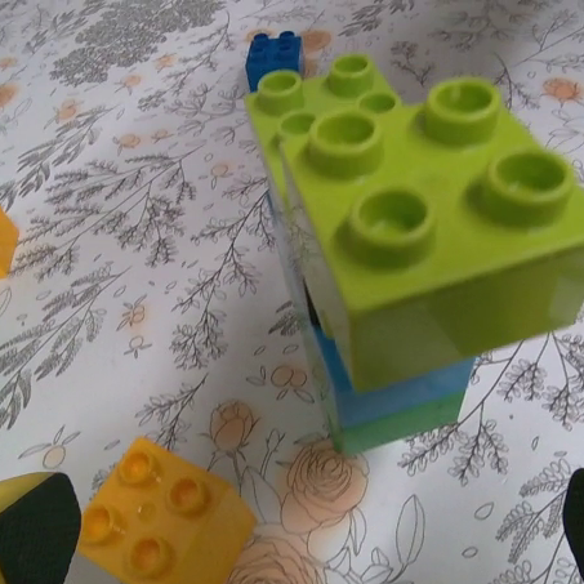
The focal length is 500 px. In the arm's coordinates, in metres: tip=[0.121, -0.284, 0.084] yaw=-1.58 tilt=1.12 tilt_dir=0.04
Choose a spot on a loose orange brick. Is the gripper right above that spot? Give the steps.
Loose orange brick: pixel (157, 522)
Going straight down, the gripper lands at: (343, 571)
Offset right in the picture ≈ -0.045 m
Offset up in the picture ≈ 0.005 m
Picture right, in the arm's axes = (cos(yaw), sin(yaw)) = (cos(-1.58), sin(-1.58)) = (-0.009, -1.000)
Picture up, in the arm's axes = (-sin(yaw), cos(yaw)) = (1.000, -0.009)
Move = offset right × picture right + offset up × picture up = -0.045 × (-0.009, -1.000) + 0.005 × (1.000, -0.009) = (0.005, 0.045) m
Target = tip + move = (0.121, -0.284) + (0.005, 0.045) = (0.126, -0.239) m
Distance to move = √(0.005² + 0.045²) = 0.045 m
Lined up (within 0.02 m)? 0.045 ≥ 0.02, so no
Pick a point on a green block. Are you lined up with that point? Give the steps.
Green block: pixel (436, 245)
Going straight down, the gripper lands at: (343, 571)
Offset right in the picture ≈ 0.018 m
Offset up in the picture ≈ 0.008 m
Picture right, in the arm's axes = (cos(yaw), sin(yaw)) = (cos(-1.58), sin(-1.58)) = (-0.009, -1.000)
Picture up, in the arm's axes = (-sin(yaw), cos(yaw)) = (1.000, -0.009)
Move = offset right × picture right + offset up × picture up = 0.018 × (-0.009, -1.000) + 0.008 × (1.000, -0.009) = (0.008, -0.018) m
Target = tip + move = (0.121, -0.284) + (0.008, -0.018) = (0.129, -0.302) m
Distance to move = √(0.008² + (-0.018)²) = 0.01970 m
Lined up (within 0.02 m)? 0.01970 < 0.02, so yes
